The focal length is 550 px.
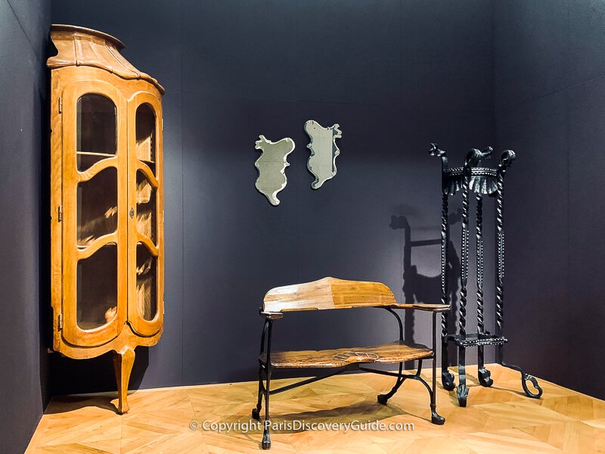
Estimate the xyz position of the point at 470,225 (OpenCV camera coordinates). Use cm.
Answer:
(148, -2, 484)

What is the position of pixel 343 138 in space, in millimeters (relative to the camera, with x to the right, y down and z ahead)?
(338, -729, 4508)

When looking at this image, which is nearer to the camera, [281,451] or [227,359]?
[281,451]

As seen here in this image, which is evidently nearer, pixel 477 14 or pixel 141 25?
pixel 141 25

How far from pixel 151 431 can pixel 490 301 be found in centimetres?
307

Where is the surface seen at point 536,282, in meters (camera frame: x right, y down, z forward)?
(1.88, 0.45, 4.40)

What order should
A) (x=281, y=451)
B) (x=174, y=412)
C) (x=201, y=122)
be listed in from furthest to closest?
(x=201, y=122) → (x=174, y=412) → (x=281, y=451)

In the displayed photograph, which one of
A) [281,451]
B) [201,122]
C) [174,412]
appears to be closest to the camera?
[281,451]

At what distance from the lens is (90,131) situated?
336cm

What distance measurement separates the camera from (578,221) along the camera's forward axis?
399cm

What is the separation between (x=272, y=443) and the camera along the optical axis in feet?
9.83

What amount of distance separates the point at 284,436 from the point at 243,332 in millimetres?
1265

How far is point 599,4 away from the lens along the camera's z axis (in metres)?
3.81

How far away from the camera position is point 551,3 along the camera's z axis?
4.27 meters

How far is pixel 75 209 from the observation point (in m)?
3.28

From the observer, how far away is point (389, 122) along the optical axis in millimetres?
4617

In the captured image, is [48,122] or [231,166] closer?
[48,122]

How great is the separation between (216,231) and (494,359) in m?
2.69

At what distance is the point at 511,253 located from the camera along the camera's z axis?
4.70 m

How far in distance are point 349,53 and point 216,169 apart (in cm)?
147

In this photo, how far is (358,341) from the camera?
4473mm

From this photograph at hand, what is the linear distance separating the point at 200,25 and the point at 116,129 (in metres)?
1.28

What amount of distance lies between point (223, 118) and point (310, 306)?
66.5 inches
